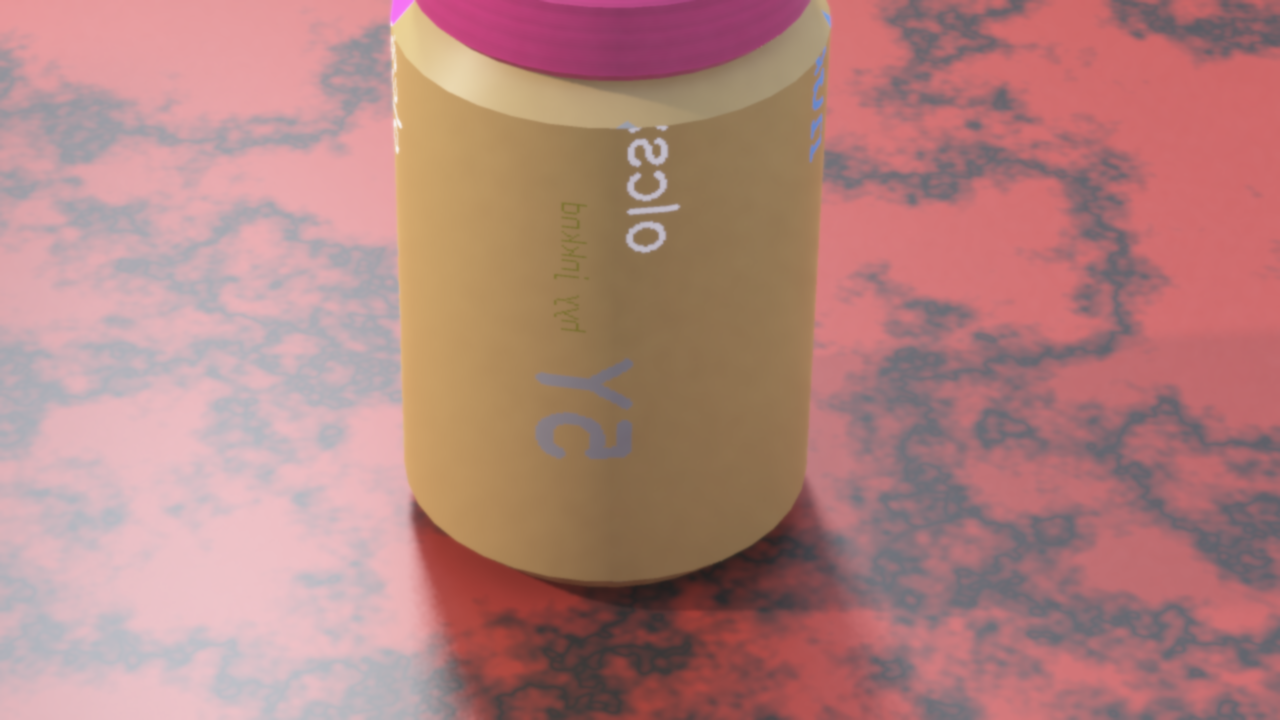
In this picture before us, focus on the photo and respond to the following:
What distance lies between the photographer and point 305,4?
2.247 ft

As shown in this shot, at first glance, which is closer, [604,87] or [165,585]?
[604,87]

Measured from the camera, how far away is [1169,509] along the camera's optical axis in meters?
0.554

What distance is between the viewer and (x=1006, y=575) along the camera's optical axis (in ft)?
1.769

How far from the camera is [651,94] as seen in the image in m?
0.481

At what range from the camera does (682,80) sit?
0.482 m

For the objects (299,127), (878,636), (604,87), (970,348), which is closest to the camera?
(604,87)

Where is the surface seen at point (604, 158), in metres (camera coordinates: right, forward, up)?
(-0.005, 0.482, 0.029)

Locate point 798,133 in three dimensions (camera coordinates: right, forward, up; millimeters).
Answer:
(23, 498, 33)

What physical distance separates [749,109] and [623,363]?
4.4cm

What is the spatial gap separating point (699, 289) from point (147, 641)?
4.05 inches

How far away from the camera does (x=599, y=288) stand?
49.5 cm

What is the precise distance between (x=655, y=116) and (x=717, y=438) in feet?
0.196

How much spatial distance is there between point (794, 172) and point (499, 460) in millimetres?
64

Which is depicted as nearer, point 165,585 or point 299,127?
point 165,585

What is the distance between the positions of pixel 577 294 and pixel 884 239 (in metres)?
0.134

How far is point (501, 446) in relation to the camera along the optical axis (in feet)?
1.696

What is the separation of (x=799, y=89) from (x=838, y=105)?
0.164 meters

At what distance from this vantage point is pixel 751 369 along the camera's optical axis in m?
0.514

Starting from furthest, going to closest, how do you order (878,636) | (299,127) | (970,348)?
(299,127) > (970,348) > (878,636)

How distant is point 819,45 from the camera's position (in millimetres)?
498

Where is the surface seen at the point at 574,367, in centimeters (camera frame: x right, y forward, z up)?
(-1.0, 50.4, -0.1)

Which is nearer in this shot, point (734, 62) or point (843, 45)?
point (734, 62)
